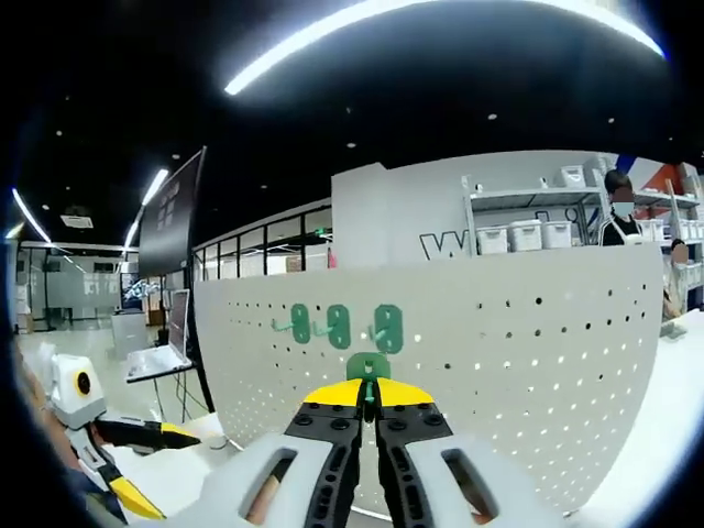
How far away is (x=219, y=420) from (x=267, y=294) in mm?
396

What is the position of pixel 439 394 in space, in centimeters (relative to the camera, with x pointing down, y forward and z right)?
(11.1, 17.9, 6.6)

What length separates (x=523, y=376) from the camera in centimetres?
14.7

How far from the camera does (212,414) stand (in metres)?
0.455

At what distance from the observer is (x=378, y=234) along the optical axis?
274.7 cm

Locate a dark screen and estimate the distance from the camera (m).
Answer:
(176,232), 0.507 m

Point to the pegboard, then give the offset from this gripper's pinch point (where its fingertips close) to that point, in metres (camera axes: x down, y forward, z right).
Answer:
[528, 352], offset (0.012, 0.019, 0.122)

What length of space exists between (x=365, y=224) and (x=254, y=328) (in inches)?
103.12

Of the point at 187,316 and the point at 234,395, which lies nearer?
the point at 234,395

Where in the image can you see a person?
(618, 209)

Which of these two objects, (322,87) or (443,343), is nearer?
(443,343)

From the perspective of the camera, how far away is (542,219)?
2.011 metres

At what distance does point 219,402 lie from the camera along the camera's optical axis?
0.359m

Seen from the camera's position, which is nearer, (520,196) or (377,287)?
(377,287)

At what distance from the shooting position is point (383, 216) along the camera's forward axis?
2.767 m

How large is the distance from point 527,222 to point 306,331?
2087 mm

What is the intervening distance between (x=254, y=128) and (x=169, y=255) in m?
2.153

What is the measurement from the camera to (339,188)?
2993 mm

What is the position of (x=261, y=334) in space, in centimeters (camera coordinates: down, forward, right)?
(8.6, 27.9, -13.8)

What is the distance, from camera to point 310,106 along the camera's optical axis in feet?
5.894
